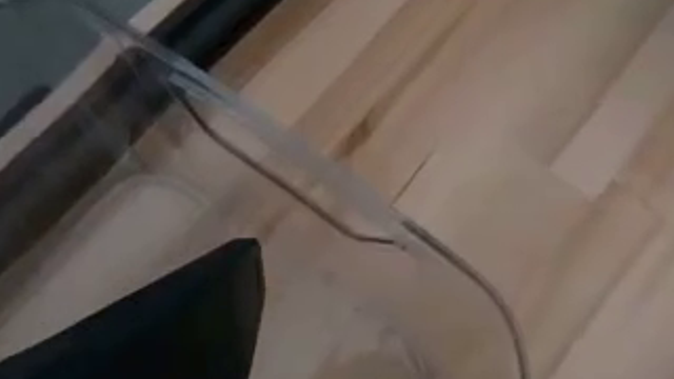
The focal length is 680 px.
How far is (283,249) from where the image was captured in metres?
0.264

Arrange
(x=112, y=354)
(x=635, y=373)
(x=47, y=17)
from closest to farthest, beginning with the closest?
(x=112, y=354)
(x=635, y=373)
(x=47, y=17)

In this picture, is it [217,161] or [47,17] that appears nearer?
[217,161]

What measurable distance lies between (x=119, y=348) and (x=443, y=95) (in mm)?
221

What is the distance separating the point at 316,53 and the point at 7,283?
0.145 m

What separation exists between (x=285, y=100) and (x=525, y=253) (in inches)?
4.47

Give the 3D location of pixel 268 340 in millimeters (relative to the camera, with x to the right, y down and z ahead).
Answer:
(-24, 54, 255)

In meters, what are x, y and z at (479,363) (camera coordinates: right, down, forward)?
(0.052, 0.063, 0.248)

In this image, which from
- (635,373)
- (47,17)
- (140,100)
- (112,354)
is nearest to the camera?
(112,354)

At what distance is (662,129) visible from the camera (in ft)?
0.879

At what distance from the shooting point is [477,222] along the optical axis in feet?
0.860

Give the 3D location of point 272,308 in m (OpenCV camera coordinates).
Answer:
(-0.023, 0.043, 0.258)

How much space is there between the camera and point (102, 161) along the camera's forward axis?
27.2cm

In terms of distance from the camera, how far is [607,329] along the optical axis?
0.248 meters

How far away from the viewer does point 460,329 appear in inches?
9.91

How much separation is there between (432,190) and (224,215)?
0.265ft

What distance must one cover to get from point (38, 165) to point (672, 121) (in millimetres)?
248

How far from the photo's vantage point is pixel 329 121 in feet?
0.908

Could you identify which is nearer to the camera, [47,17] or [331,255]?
[331,255]

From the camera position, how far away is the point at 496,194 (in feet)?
0.868

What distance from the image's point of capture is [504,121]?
0.273m

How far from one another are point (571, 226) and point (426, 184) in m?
0.059
